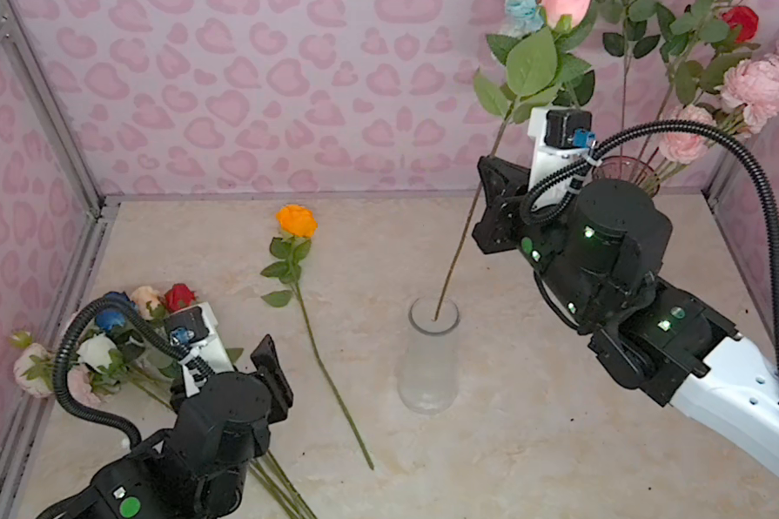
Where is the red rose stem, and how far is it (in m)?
(743, 23), 0.907 m
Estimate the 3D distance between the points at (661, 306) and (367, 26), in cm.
67.6
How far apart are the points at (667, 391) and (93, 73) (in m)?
0.97
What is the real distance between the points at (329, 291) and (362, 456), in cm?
29.2
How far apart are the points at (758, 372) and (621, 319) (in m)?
0.10
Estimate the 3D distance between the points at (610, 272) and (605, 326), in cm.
4.3
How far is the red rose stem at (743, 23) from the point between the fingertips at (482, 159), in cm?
51.3
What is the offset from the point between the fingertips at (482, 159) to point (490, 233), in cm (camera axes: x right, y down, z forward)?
-0.6, 7.9, -7.7
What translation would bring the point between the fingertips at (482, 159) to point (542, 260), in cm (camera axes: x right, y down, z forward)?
3.6, 10.4, -10.2
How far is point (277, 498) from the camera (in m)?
0.87
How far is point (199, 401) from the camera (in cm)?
51.3
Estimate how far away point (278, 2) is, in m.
0.98
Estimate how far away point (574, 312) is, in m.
0.55
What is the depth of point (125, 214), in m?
1.21
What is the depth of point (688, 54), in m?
0.91
